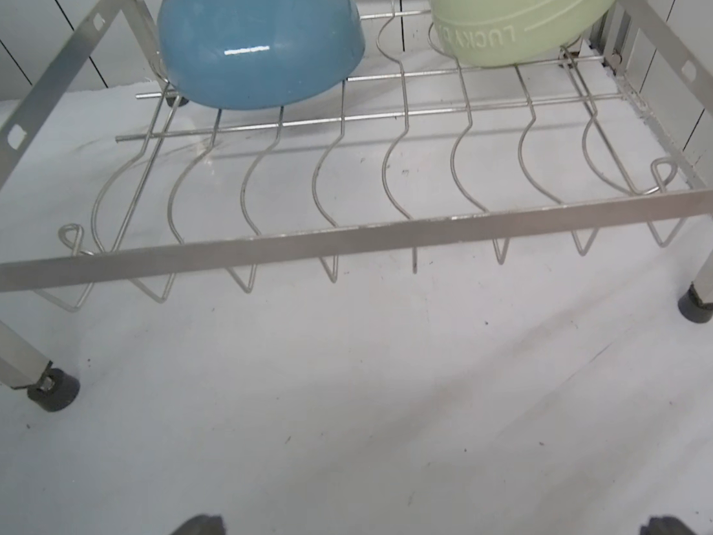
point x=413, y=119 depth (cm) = 32.8
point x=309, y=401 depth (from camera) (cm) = 20.4
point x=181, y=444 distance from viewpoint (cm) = 20.2
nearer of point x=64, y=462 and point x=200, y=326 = point x=64, y=462
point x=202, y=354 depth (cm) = 23.0
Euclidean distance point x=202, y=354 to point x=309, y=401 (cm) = 6.2
